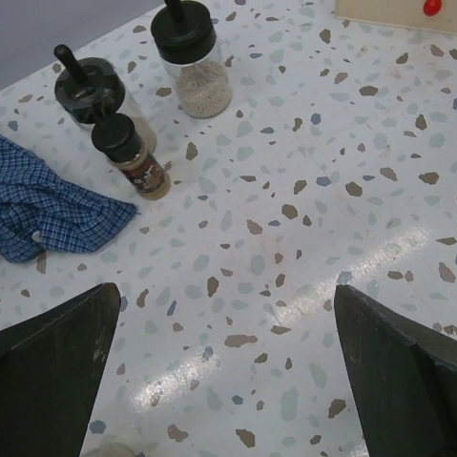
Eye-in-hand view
Please report the left/right offset of the shaker at <181, 26> from the gripper. A rough figure will do. Reply in plain English.
Best guess: 0.05 m left.
Tell me how much farther the gripper must advance to line up with the shaker at <181, 26>. A rough figure will do. Reply in plain English.
0.30 m ahead.
